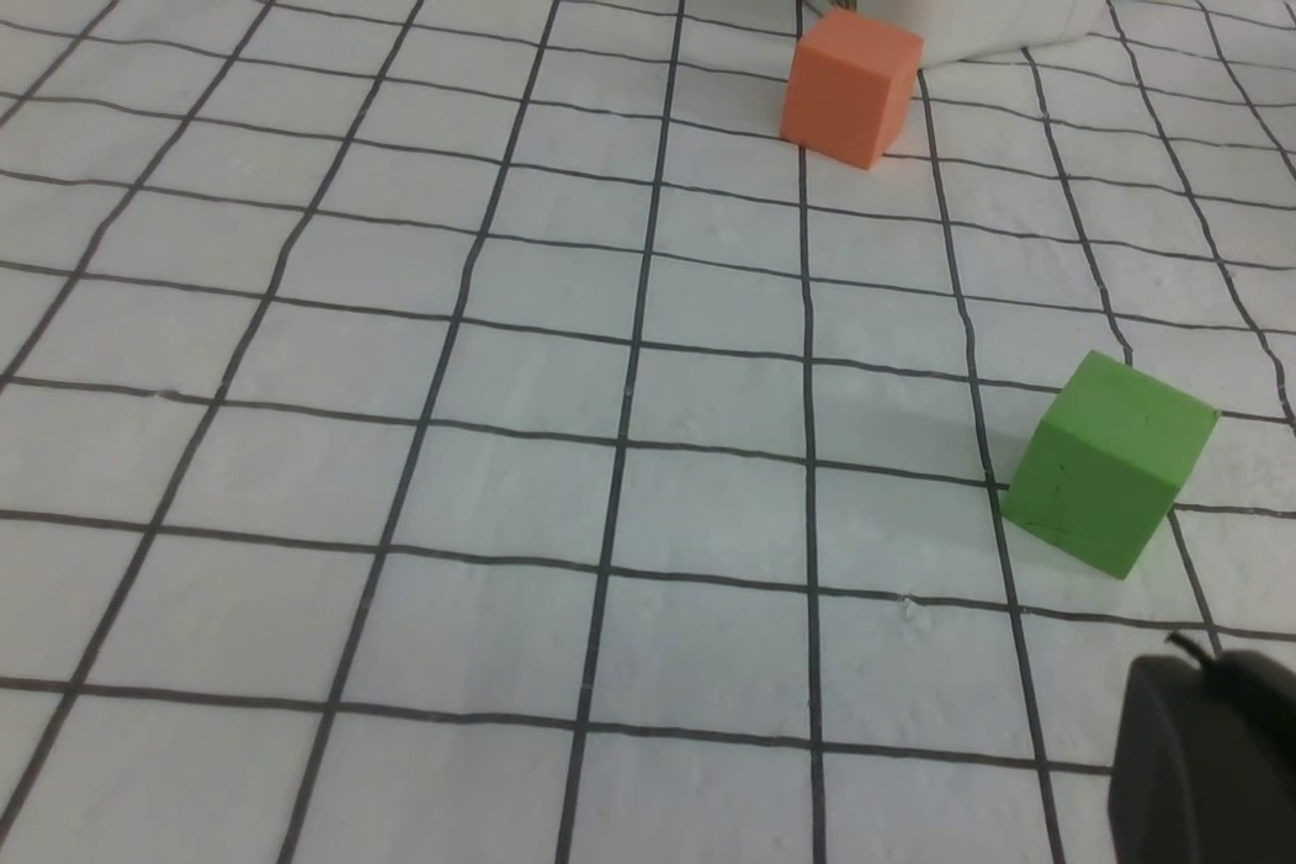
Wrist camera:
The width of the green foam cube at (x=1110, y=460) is 3.5 centimeters.
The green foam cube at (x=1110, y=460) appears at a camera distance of 25.6 centimeters.
